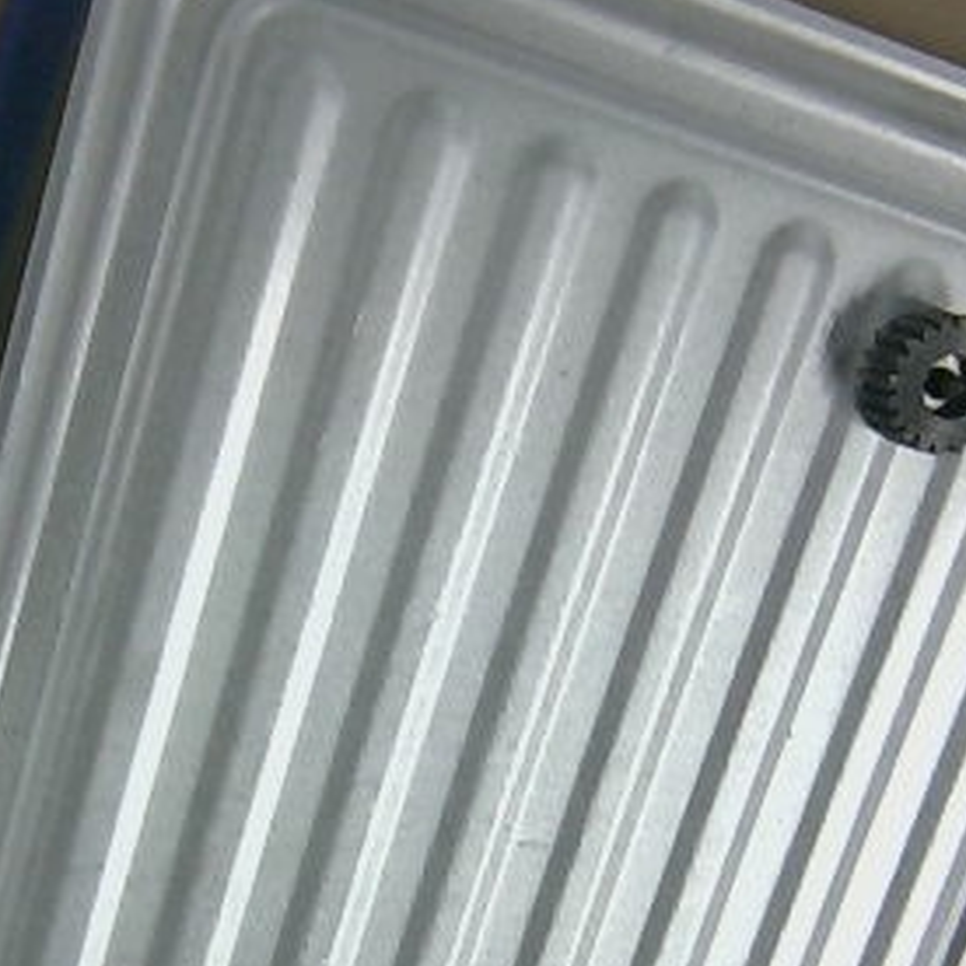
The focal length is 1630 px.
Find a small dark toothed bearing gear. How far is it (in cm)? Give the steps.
Position in the image: (936, 369)
Endpoints: (917, 449), (953, 314)
Apparent span = √((953 − 917)² + (449 − 314)²) = 140 px
True span ≈ 2.1 cm
Depth = focal length × true span / apparent span = 1630 × 2.1 / 140 = 24.4 cm
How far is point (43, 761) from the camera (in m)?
0.252
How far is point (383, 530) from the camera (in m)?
0.251
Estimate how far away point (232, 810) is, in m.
0.259
